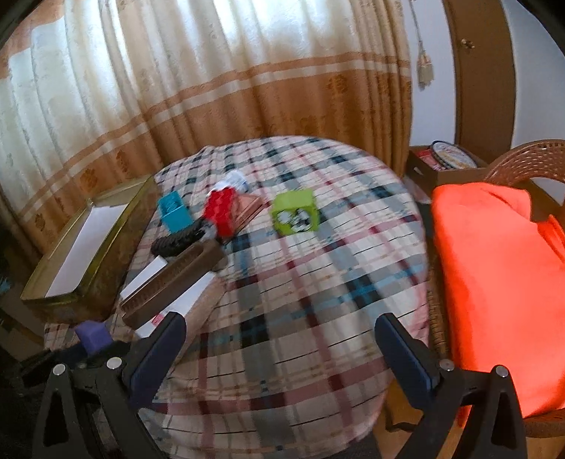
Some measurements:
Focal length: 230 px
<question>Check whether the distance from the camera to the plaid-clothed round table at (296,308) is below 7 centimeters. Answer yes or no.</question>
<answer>No</answer>
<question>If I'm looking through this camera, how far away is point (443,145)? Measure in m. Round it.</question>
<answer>Approximately 0.84 meters</answer>
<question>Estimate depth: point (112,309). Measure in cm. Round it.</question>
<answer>Approximately 19 centimeters</answer>
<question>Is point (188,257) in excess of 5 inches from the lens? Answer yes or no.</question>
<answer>Yes</answer>
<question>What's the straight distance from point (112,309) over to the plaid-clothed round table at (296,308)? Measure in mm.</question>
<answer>Approximately 206 millimeters</answer>
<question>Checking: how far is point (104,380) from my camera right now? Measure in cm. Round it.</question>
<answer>Approximately 5 centimeters</answer>
